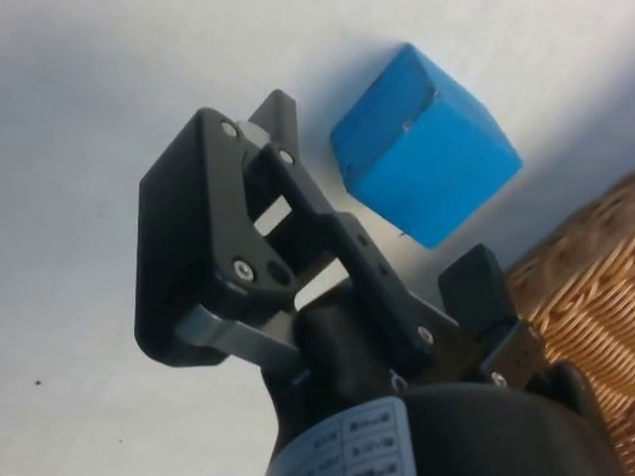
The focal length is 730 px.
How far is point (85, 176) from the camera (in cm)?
32.4
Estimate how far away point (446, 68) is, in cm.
30.8
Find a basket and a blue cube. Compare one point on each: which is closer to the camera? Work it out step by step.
Basket: at (610, 339), depth ≈ 39.7 cm
Blue cube: at (426, 145), depth ≈ 27.4 cm
Comparison: 27.4 < 39.7
Closer: blue cube
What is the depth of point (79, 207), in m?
0.334
